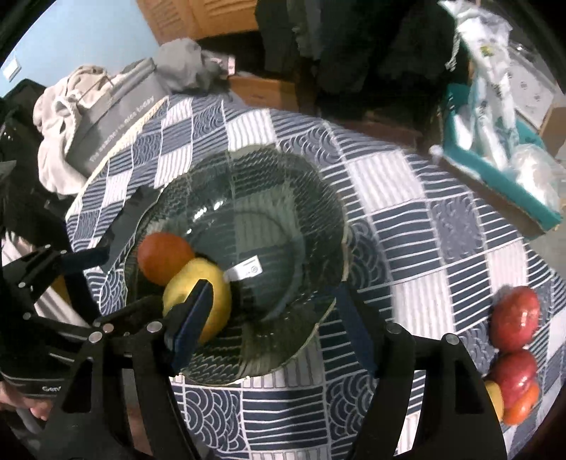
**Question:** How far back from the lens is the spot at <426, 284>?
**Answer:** 16.9 centimeters.

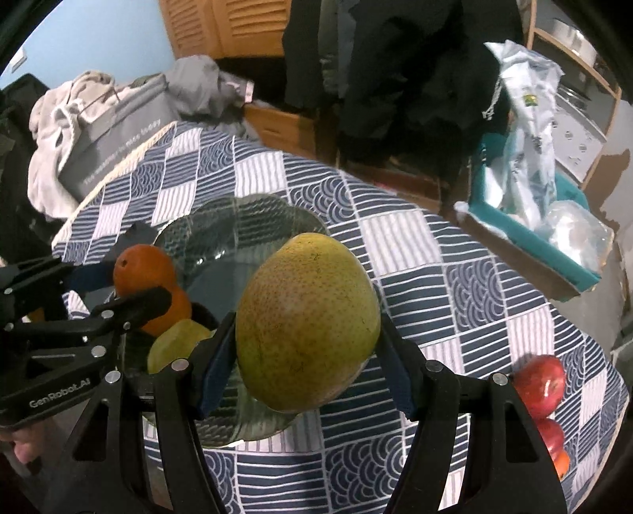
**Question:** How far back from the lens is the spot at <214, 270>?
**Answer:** 27.1 centimeters.

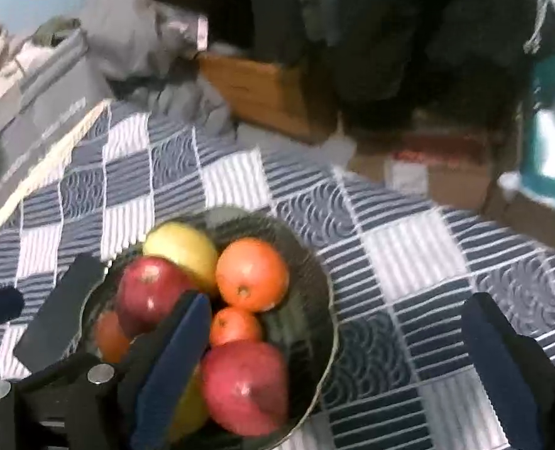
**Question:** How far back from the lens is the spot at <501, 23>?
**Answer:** 40.7 centimeters.

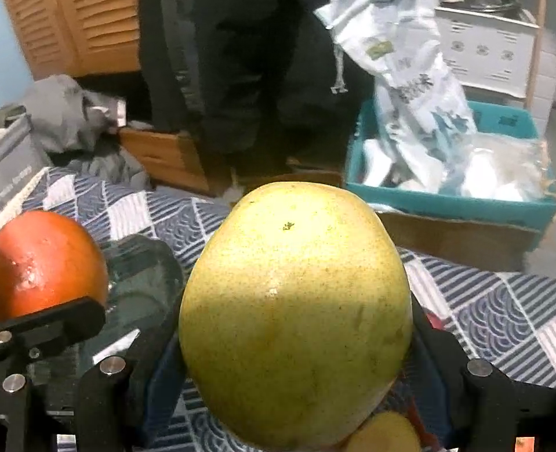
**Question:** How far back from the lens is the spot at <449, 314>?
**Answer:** 34.9 centimeters.

